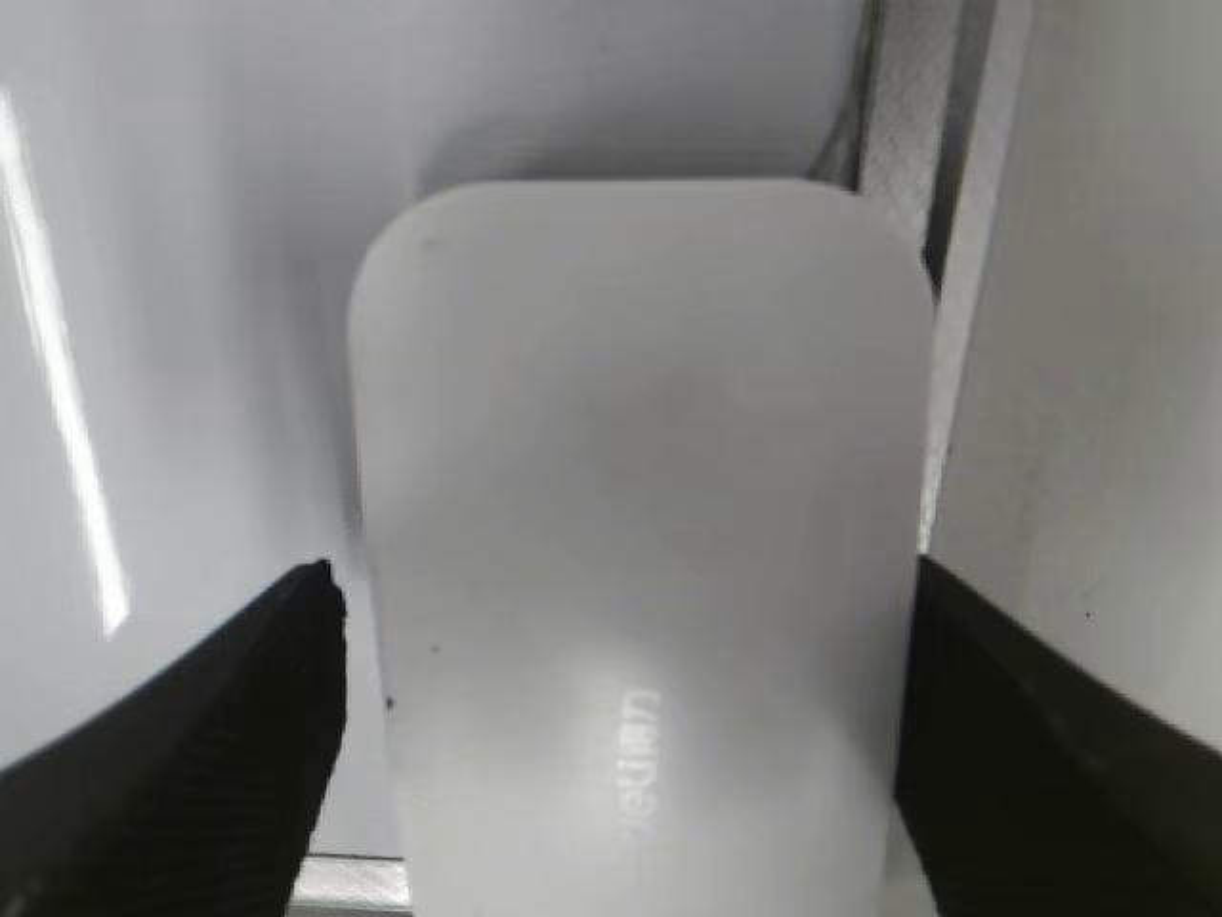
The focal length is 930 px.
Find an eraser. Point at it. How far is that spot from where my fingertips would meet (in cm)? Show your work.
Where the fingertips would meet: at (606, 620), depth ~ 12.1 cm
Eraser: at (631, 516), depth ~ 10.2 cm
Forward = object depth - fingertip depth = 10.2 - 12.1 = -1.9 cm
Right of the fingertips ~ 0.3 cm
Down from the fingertips ~ -1.5 cm
Straight-line distance = sqrt(forward**2 + right**2 + down**2) = sqrt((-1.9)**2 + 0.3**2 + (-1.5)**2) = 2.4 cm
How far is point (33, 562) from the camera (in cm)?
14.4
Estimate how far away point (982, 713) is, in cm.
9.0
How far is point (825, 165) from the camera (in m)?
0.118
